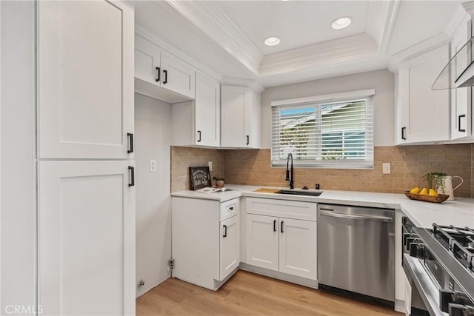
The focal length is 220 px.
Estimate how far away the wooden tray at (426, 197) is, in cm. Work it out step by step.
Edges: (404, 194), (448, 198)
True size ≈ 37.6 cm
Apparent size = √((448 − 404)² + (198 − 194)²) = 44 px
Distance from the camera = focal length × true size ÷ apparent size = 220 × 37.6 ÷ 44 = 188.0 cm
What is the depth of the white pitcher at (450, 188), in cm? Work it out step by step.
Edges: (460, 176), (447, 200)
True size ≈ 23.8 cm
Apparent size = √((460 − 447)² + (200 − 176)²) = 27 px
Distance from the camera = focal length × true size ÷ apparent size = 220 × 23.8 ÷ 27 = 193.9 cm
